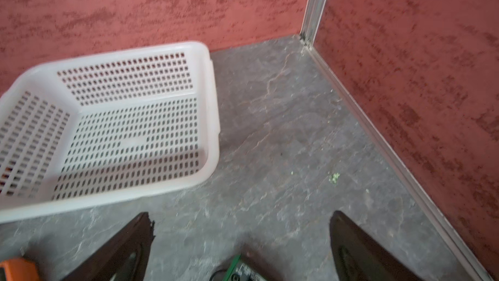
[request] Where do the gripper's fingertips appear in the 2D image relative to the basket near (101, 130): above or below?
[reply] below
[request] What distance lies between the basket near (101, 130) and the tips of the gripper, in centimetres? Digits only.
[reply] 40
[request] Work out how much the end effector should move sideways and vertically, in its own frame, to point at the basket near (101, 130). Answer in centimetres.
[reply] 29 left; 10 down
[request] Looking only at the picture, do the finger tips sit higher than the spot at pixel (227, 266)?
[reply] yes
